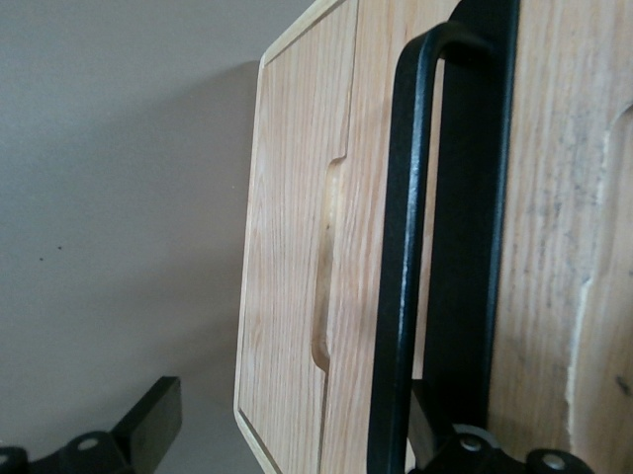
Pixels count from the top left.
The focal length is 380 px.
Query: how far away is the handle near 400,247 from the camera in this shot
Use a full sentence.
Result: The range from the camera to the handle near 400,247 is 126 millimeters.
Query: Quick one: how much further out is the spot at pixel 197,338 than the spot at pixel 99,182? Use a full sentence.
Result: Relative to the spot at pixel 99,182, the spot at pixel 197,338 is further back by 50 millimeters.
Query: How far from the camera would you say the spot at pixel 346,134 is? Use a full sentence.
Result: From the lens, the spot at pixel 346,134 is about 212 millimeters away.
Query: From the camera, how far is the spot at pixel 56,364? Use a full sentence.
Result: The image puts the spot at pixel 56,364 at a depth of 290 millimeters.
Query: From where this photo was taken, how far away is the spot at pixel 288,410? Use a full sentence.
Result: Measured from the camera, the spot at pixel 288,410 is 265 millimeters away.
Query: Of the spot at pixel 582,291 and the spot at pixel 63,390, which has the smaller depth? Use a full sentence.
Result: Measured from the camera, the closer of the spot at pixel 582,291 and the spot at pixel 63,390 is the spot at pixel 582,291.
